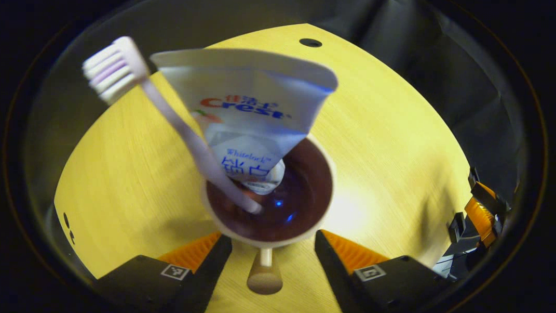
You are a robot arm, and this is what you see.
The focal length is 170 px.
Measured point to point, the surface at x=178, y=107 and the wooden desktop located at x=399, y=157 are 37 cm apart.
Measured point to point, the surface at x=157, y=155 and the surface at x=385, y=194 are 33 cm apart.
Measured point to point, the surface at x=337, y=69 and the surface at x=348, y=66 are 4 cm apart.
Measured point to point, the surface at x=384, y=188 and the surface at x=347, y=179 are 7 cm apart.
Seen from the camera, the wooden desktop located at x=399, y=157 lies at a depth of 23 cm.
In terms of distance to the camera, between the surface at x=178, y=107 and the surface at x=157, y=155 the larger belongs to the surface at x=178, y=107.
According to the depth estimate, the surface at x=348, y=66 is 28 cm from the camera.
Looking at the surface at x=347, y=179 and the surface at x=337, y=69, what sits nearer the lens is the surface at x=347, y=179.
